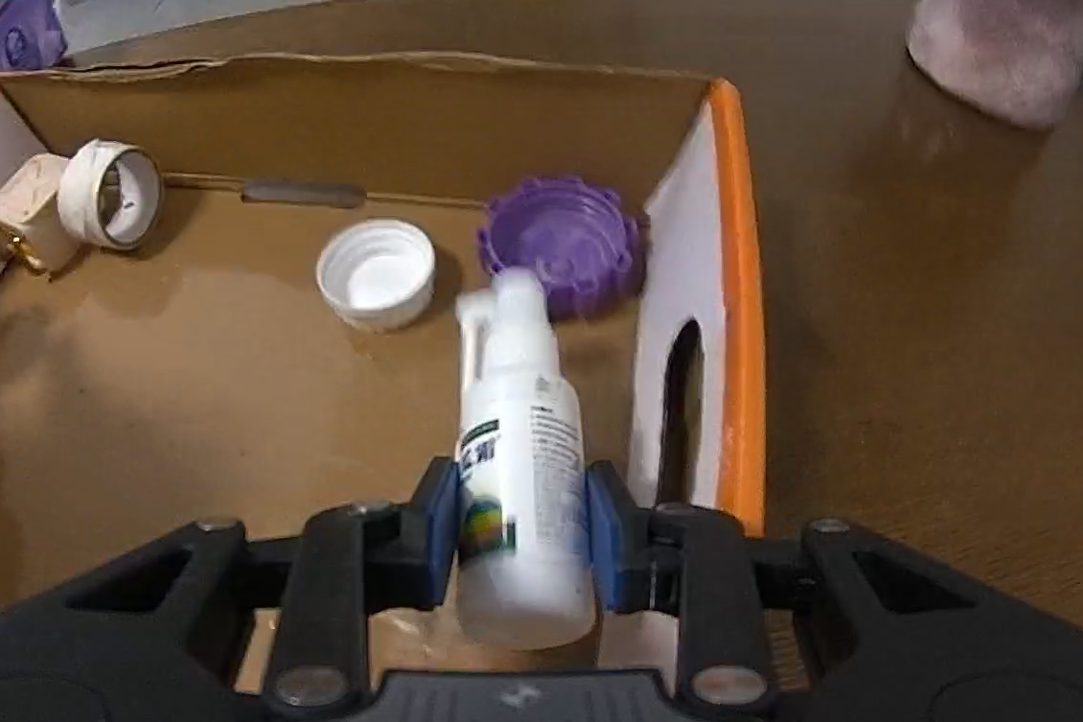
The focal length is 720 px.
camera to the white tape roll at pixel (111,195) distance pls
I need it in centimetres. 25.0
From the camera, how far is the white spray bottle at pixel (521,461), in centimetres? 13.0
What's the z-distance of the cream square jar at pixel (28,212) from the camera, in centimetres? 24.2
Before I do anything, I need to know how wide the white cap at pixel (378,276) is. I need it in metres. 0.041
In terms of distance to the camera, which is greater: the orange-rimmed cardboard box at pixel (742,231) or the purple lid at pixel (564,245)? purple lid
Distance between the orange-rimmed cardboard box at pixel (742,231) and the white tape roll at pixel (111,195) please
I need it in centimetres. 23.5
